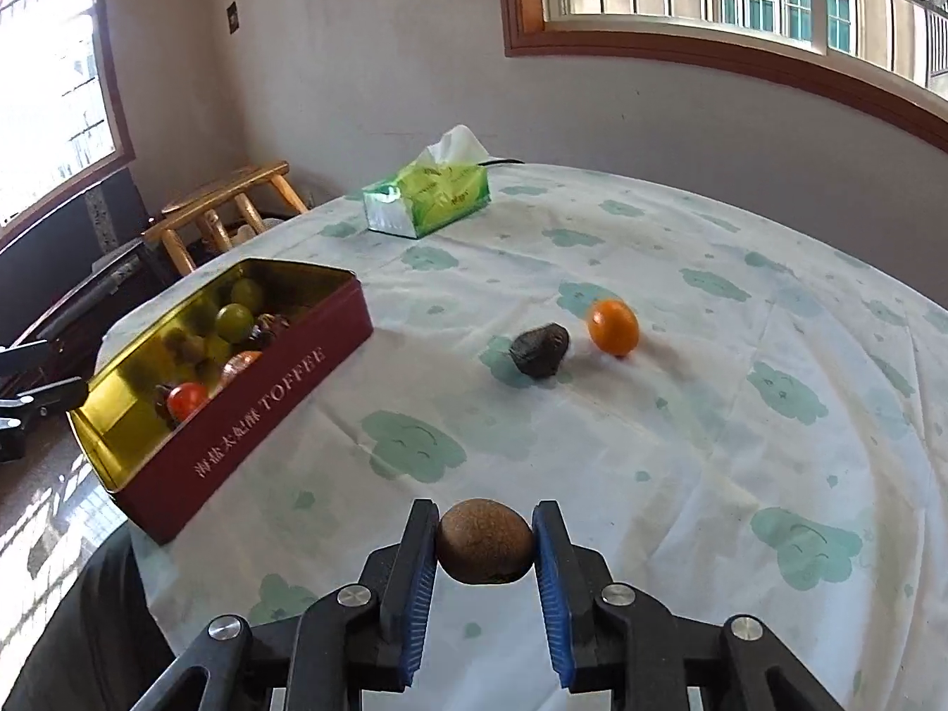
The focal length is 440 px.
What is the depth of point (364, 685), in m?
0.065
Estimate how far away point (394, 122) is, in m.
1.260
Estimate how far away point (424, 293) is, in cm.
36.7
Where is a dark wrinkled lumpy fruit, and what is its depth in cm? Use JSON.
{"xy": [540, 348], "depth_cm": 26.2}
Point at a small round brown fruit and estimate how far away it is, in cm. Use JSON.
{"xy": [485, 545], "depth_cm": 10.5}
